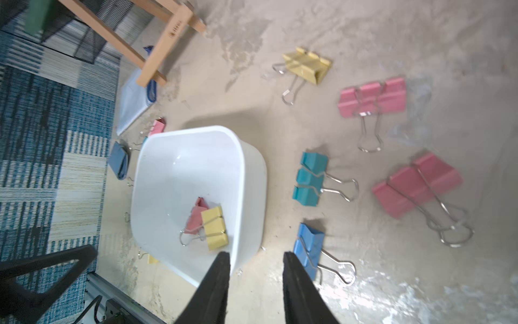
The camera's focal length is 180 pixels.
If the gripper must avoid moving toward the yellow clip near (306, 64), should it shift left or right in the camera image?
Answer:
left
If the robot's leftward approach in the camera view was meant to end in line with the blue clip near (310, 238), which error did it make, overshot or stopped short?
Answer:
overshot
